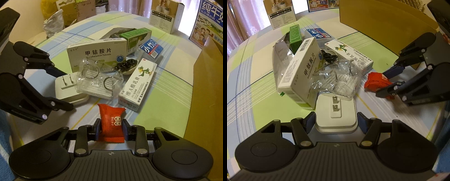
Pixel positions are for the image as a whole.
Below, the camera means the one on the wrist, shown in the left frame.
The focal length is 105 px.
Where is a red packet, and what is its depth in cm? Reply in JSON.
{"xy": [111, 122], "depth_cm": 13.2}
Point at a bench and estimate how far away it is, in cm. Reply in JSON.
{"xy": [174, 97], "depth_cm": 19.8}
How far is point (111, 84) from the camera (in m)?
0.175
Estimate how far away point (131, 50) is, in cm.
26.9
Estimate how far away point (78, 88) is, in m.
0.169
